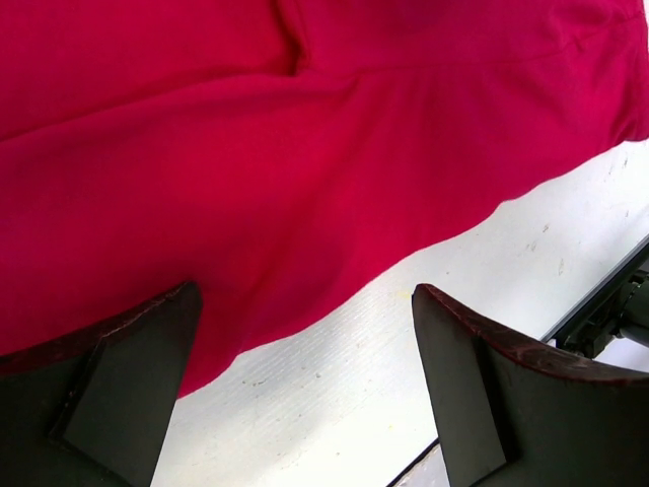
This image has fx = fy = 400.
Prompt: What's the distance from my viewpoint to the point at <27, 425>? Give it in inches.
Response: About 2.6 in.

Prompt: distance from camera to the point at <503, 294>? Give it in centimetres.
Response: Roughly 27.4 cm.

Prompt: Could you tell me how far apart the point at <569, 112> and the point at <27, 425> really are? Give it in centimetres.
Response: Estimated: 28.7 cm.

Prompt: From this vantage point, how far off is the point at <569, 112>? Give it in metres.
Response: It's 0.238 m away.

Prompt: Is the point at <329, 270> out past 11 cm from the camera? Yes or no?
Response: Yes.

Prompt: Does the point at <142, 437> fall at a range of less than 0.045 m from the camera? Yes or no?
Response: No.

